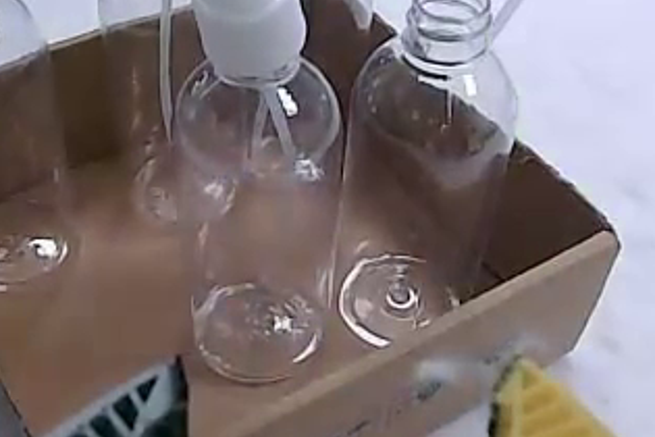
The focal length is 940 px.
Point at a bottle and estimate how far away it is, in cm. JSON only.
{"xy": [256, 132], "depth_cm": 21.7}
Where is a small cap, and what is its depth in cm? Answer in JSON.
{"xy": [248, 7], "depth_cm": 20.0}
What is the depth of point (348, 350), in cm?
28.7
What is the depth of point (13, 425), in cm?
28.0
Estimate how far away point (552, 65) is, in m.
0.394
